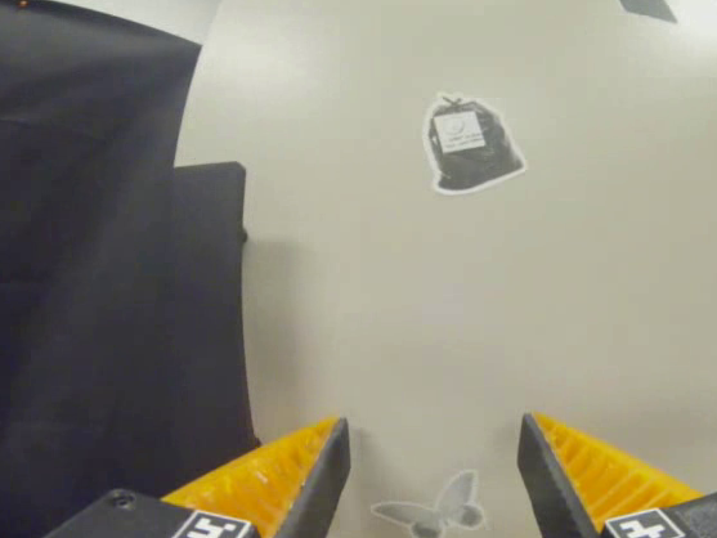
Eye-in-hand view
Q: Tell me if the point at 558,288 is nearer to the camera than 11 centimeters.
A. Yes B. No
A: B
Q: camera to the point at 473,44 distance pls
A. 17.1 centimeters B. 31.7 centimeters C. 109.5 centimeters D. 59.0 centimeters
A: A
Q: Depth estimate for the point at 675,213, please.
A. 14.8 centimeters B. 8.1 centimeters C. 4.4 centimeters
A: A
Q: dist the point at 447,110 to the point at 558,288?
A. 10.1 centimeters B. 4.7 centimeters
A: A
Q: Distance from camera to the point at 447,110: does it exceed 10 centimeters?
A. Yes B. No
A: A
